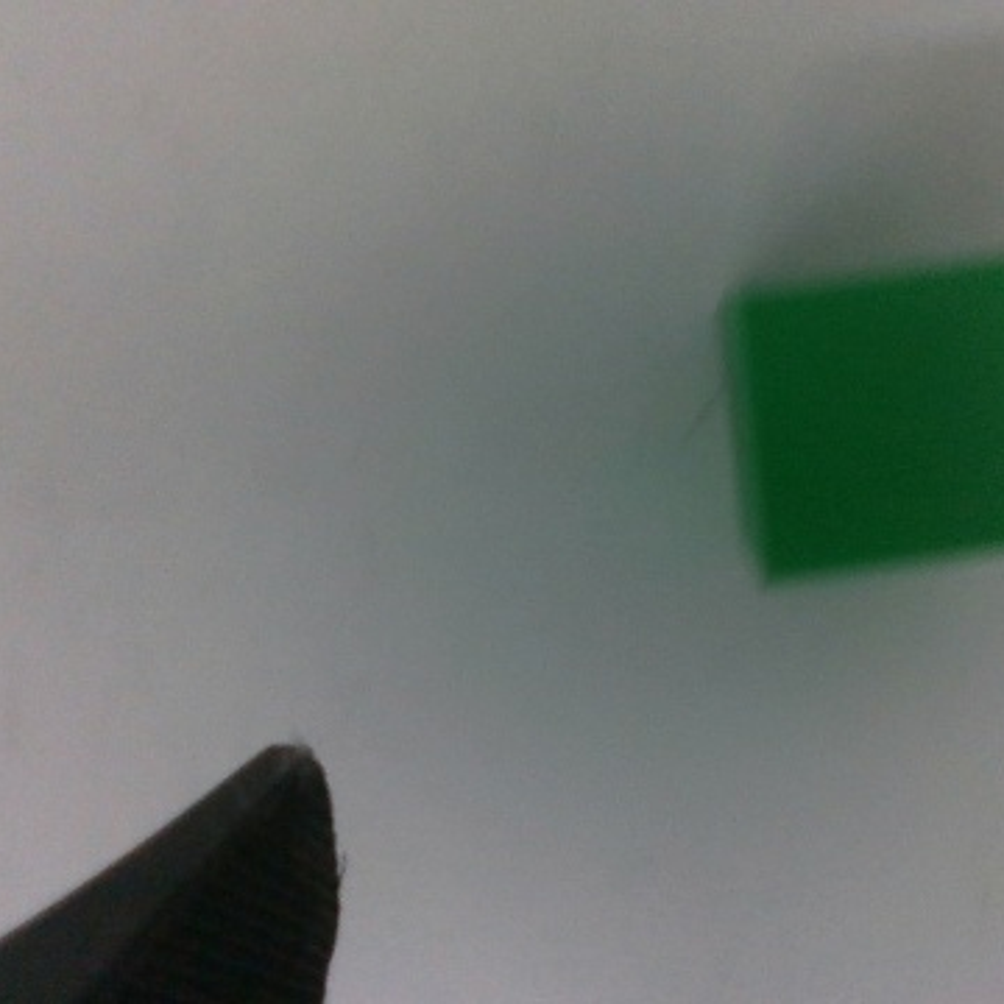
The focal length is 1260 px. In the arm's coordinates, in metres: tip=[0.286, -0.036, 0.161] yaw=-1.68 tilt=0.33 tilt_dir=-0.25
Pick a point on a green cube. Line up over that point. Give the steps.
Green cube: at (885, 414)
Spot straight below the gripper: (642, 643)
Offset right in the picture: about 0.039 m
Offset up in the picture: about 0.046 m
Picture right, in the arm's axes = (cos(yaw), sin(yaw)) = (cos(-1.68), sin(-1.68)) = (-0.109, -0.994)
Picture up, in the arm's axes = (-sin(yaw), cos(yaw)) = (0.994, -0.109)
Move = offset right * picture right + offset up * picture up = 0.039 * (-0.109, -0.994) + 0.046 * (0.994, -0.109) = (0.041, -0.044) m
New position = tip + move = (0.286, -0.036) + (0.041, -0.044) = (0.327, -0.080) m
Distance to move = sqrt(0.041^2 + (-0.044)^2) = 0.060 m
Lined up before moving (within 0.02 m)? 0.060 >= 0.02, so no
